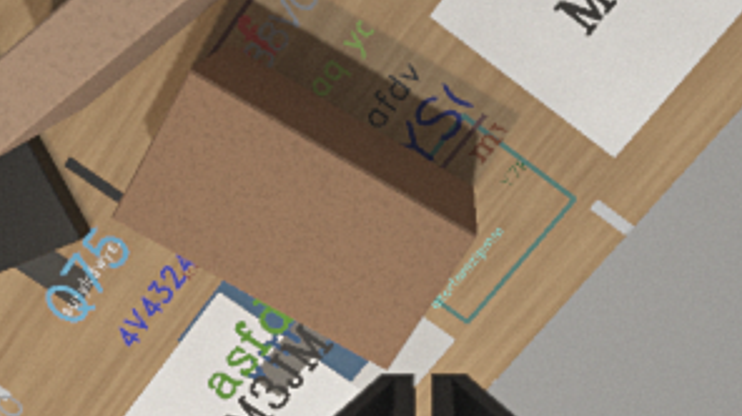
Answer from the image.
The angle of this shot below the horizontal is 69°.
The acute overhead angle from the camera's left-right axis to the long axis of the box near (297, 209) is 30°.
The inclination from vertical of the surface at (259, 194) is 90°.
